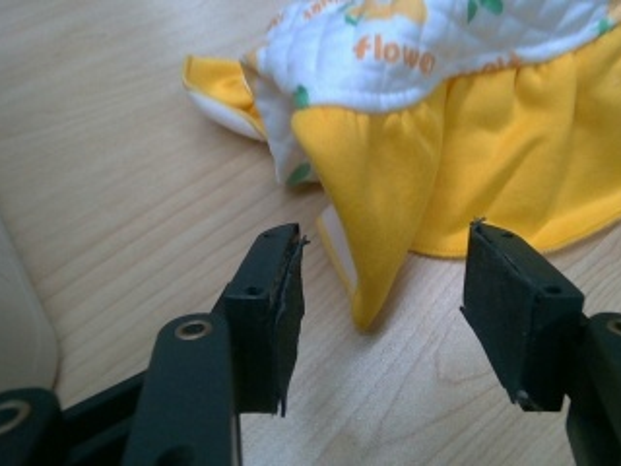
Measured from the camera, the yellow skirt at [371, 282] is 133 mm away.
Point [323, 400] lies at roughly 136 mm from the camera.
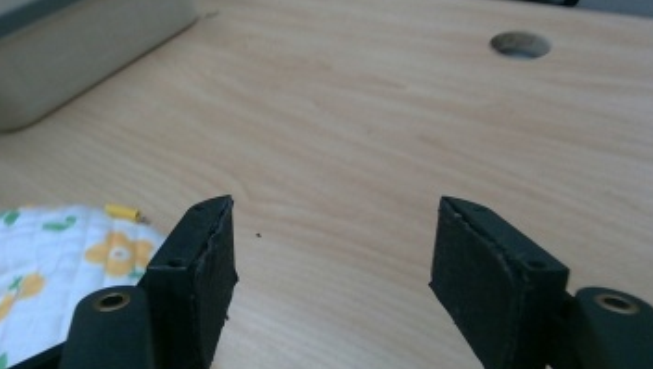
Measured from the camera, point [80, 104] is 359 mm away.
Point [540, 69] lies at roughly 344 mm from the camera.
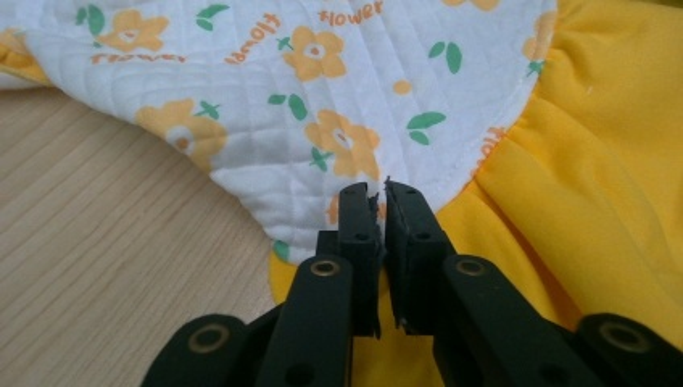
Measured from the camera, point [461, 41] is 142 mm away.
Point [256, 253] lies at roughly 116 mm from the camera.
